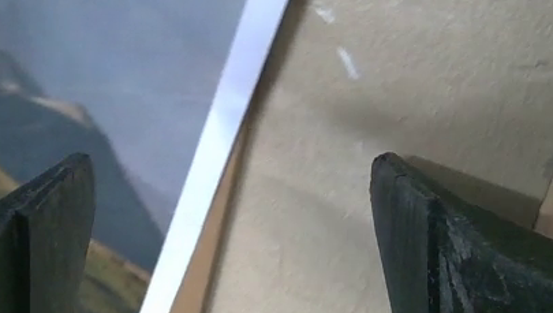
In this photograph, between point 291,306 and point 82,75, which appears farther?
point 82,75

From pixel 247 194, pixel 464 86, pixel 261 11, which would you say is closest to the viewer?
pixel 464 86

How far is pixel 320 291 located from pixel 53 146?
4.84 inches

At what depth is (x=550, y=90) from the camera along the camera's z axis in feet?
0.42

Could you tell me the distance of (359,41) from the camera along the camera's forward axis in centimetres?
15.0

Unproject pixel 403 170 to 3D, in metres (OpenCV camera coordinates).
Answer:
(0.027, 0.003, 0.131)

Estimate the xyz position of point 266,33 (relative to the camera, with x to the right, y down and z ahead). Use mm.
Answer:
(-3, -34, 162)

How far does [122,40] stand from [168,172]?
0.155ft

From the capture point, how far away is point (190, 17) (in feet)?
0.57

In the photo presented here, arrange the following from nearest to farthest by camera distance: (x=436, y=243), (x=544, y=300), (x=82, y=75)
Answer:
1. (x=544, y=300)
2. (x=436, y=243)
3. (x=82, y=75)

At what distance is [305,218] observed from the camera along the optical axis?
17.7 cm

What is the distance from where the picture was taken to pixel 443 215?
0.340ft

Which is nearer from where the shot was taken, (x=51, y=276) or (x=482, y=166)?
(x=51, y=276)

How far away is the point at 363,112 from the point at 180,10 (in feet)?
0.21

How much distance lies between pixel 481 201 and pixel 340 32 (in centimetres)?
5.4

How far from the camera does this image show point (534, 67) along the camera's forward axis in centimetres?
12.9

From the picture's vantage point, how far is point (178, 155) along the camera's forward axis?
195mm

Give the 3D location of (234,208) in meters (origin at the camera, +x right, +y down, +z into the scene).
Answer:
(-0.014, 0.016, 0.191)

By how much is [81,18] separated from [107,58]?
18mm

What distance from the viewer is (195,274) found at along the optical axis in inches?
8.14

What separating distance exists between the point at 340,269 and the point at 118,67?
0.10 m

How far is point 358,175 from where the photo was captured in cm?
16.2

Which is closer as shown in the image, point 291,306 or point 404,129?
point 404,129
